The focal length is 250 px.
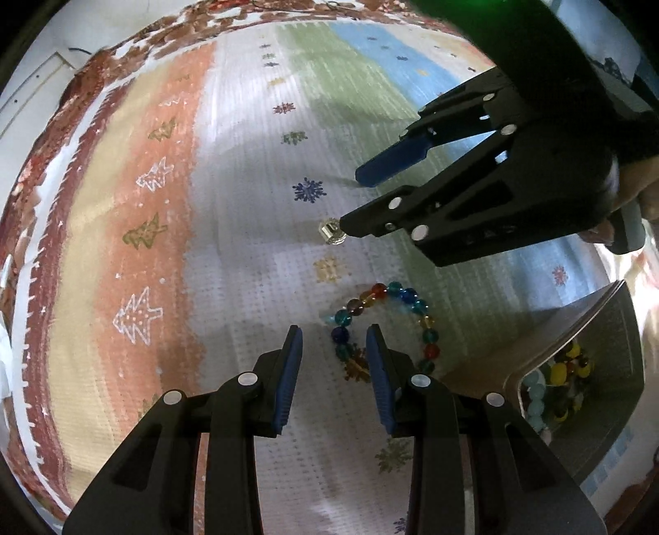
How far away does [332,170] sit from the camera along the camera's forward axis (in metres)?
0.181

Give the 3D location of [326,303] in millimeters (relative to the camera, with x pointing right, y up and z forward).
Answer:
(-4, -18, 145)

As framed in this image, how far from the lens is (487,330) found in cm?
14.4

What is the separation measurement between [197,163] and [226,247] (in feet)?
0.313

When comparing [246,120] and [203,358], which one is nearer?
[203,358]

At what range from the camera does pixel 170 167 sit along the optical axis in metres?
0.179

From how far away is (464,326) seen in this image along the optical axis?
0.476 feet

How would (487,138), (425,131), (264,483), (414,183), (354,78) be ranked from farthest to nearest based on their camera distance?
(354,78)
(414,183)
(425,131)
(264,483)
(487,138)

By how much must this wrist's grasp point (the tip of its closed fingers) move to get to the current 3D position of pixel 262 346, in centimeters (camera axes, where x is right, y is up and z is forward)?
(-3.9, -0.7, 0.1)

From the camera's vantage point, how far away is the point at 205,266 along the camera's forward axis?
5.80 inches

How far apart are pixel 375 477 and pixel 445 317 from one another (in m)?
0.106

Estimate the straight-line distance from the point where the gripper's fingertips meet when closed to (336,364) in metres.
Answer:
0.016

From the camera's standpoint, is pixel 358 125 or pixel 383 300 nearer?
pixel 383 300

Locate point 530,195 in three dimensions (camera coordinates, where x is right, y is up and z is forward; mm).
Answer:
(56, 22, 54)

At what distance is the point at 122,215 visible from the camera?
161 mm

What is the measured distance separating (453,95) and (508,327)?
160 millimetres

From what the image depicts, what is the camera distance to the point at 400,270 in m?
0.157

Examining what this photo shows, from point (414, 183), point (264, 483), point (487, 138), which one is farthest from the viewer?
point (414, 183)

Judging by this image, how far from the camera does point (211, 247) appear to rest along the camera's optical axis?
0.153 meters

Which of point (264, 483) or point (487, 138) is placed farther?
point (264, 483)

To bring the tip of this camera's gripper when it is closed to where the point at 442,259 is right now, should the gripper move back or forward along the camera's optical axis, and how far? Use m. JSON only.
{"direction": "back", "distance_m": 0.044}

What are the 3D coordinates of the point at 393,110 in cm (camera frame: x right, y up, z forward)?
(6.0, 16.3, 21.4)

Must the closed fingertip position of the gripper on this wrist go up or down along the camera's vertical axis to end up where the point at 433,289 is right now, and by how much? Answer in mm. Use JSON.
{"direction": "up", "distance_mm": 23}

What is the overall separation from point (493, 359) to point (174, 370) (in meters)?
0.188

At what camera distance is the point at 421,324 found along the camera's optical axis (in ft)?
0.472

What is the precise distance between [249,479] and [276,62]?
0.400 m

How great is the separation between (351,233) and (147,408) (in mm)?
171
